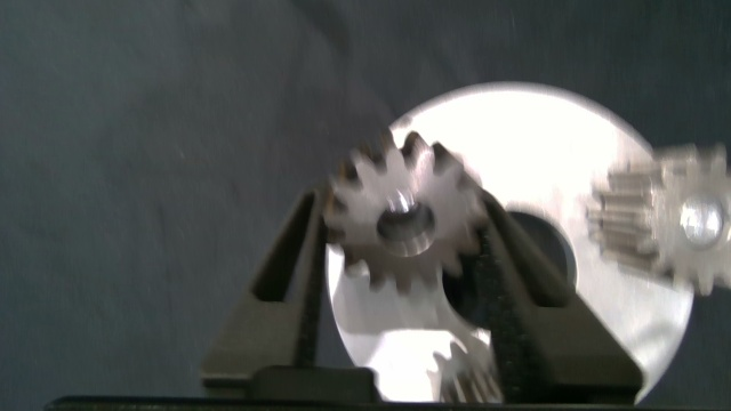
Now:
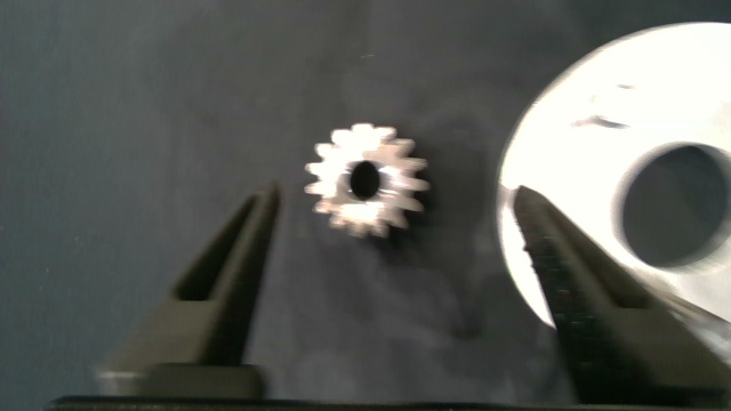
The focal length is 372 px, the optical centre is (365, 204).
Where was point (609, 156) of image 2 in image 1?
hidden
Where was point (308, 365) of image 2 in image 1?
out of view
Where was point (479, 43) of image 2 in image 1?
[286, 127]
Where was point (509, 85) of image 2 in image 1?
[322, 163]
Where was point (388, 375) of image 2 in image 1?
out of view
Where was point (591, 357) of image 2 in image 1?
on the gripper
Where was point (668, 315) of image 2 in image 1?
on the gripper
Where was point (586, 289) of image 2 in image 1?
on the gripper
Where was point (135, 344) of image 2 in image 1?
on the gripper
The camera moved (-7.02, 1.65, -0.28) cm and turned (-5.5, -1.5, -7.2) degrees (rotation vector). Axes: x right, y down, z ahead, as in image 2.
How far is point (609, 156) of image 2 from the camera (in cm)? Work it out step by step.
Match in image 1: hidden, so can't triangulate
Depth: about 15.0 cm
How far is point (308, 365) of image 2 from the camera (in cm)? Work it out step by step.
Match in image 1: out of view, so can't triangulate
Depth: about 17.4 cm
